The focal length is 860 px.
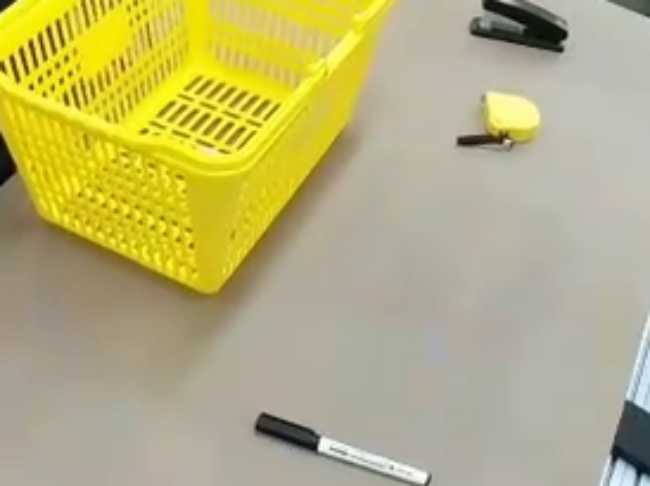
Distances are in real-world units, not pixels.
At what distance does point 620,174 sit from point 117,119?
52.9cm

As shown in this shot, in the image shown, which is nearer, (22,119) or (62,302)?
(22,119)

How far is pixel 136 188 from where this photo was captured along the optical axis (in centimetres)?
62.1

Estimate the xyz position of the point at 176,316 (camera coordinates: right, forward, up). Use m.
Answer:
(-0.122, 0.700, -0.060)

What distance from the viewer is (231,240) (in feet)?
2.189

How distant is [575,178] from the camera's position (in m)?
0.875

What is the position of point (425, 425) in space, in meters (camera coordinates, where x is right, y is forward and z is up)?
(0.079, 0.658, -0.142)

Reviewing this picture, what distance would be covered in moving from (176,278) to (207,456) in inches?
6.52

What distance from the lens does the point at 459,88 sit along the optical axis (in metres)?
0.954

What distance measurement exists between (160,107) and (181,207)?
0.284 m

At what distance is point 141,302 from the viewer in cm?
70.5

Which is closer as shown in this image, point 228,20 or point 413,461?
point 413,461

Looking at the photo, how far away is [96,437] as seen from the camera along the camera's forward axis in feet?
2.022

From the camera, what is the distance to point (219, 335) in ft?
2.272

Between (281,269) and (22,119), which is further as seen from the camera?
(281,269)

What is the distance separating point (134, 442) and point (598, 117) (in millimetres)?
644

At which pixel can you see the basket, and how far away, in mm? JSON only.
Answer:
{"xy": [138, 186], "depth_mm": 618}

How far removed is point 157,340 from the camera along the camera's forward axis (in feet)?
2.234
